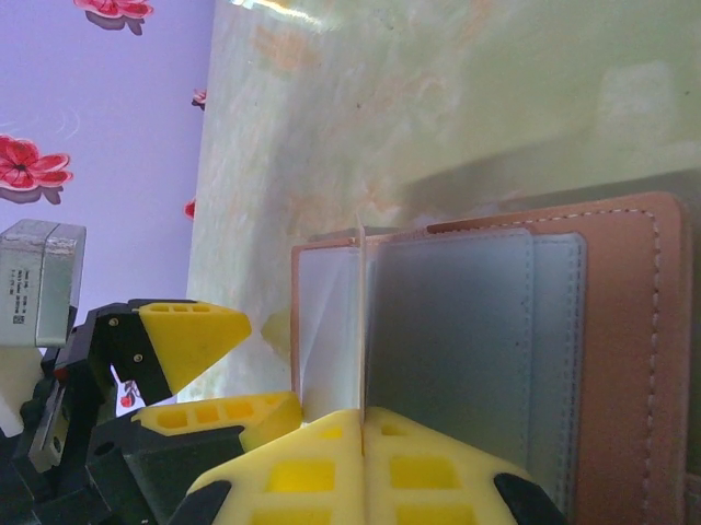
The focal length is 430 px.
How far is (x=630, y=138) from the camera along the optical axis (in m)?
0.07

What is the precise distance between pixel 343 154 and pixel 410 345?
0.10 m

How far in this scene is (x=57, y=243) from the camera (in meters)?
0.15

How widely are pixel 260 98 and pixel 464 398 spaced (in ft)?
0.94

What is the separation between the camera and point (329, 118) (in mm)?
197

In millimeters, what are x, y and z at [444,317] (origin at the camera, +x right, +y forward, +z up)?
(21, 101, -13)

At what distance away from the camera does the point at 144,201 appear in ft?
2.10

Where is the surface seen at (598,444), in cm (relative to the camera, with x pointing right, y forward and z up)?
(4.0, 7.0, -3.0)

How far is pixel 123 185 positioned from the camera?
627 millimetres

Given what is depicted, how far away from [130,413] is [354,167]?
12.3 cm

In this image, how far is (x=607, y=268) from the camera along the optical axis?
7.0cm

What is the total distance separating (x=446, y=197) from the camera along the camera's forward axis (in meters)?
0.12

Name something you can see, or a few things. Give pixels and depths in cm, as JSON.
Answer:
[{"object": "card holder", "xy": [624, 372], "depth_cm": 6.7}]

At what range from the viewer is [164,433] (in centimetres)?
14.3

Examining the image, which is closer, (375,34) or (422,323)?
(422,323)

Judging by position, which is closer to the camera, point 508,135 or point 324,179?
point 508,135

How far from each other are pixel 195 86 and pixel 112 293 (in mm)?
343

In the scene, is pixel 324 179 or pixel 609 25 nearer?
pixel 609 25
